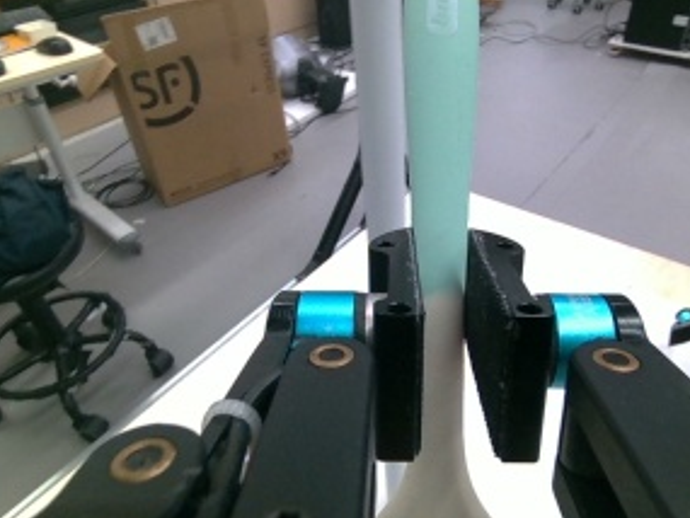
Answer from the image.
depth reading for point (577,185) - 1.98 m.
depth reading for point (131,405) - 1.34 m.
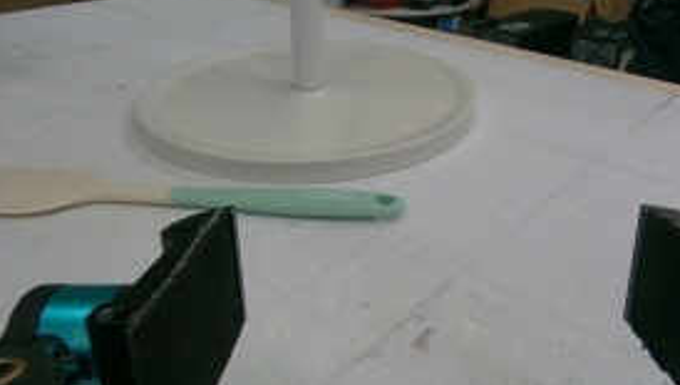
depth reading for point (564,68) - 0.41 m.
depth reading for point (70,351) - 0.07 m.
